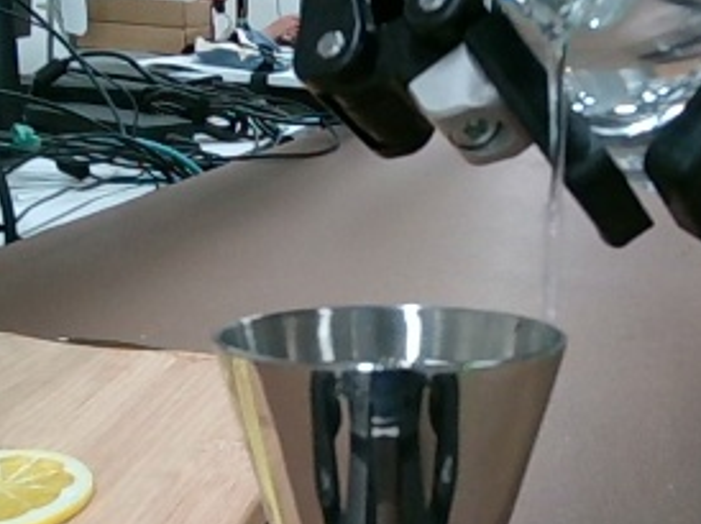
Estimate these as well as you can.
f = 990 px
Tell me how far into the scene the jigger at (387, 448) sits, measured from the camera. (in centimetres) 11.5
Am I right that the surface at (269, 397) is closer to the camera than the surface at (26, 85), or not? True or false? true
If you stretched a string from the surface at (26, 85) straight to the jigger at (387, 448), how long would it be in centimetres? 113.7
